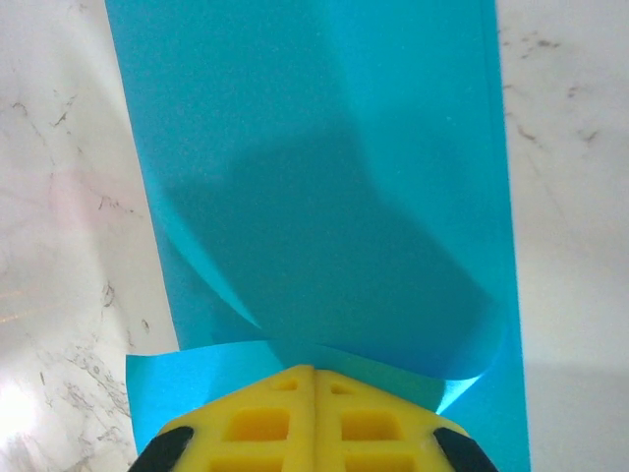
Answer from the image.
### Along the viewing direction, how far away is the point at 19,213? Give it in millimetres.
About 195 mm

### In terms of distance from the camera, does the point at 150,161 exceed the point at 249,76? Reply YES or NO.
YES

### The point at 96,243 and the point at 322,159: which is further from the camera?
The point at 96,243

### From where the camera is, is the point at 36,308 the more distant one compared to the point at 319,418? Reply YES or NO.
YES

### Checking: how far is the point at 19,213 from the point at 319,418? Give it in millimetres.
About 203 mm

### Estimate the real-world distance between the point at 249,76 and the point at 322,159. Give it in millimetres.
About 28 mm

